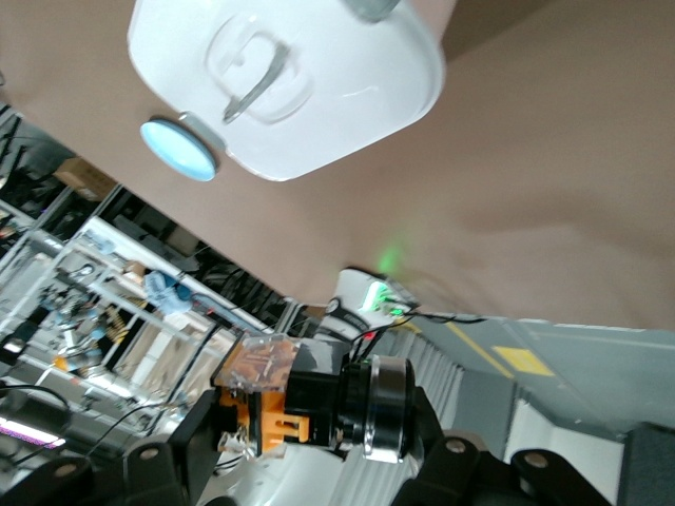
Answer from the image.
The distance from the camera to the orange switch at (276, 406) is 13.1 centimeters.
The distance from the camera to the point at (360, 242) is 96.5 centimeters.
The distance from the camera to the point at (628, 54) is 37.5 centimeters.
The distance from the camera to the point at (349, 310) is 103.8 centimeters.
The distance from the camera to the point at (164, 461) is 10.7 centimeters.
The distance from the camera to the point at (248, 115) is 45.1 centimeters.
